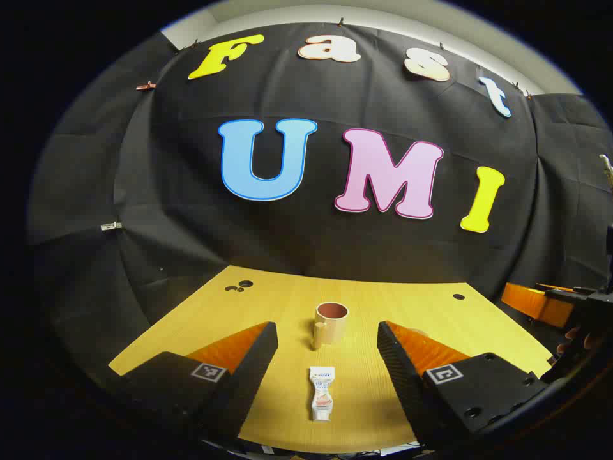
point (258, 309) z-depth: 54 centimeters
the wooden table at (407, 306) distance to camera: 57 centimeters
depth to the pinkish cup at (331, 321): 40 centimeters
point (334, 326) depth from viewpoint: 41 centimeters
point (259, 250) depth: 76 centimeters
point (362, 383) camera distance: 29 centimeters
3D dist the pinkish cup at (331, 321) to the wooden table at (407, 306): 33 centimeters
